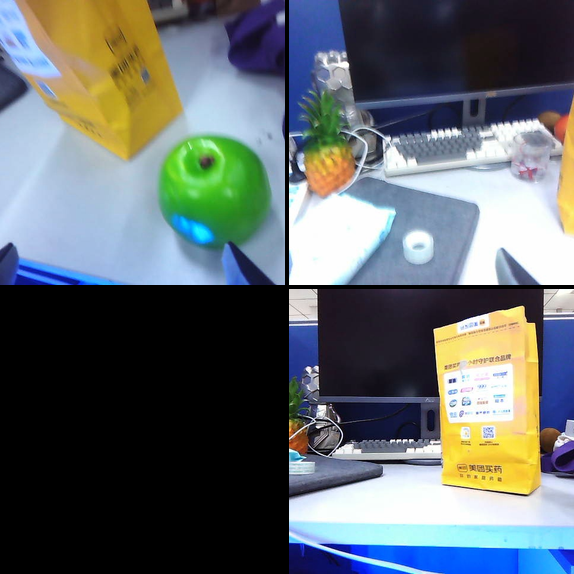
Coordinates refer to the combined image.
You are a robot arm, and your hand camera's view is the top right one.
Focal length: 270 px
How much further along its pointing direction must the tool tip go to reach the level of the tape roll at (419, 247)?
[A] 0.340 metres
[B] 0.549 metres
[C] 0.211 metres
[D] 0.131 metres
[C]
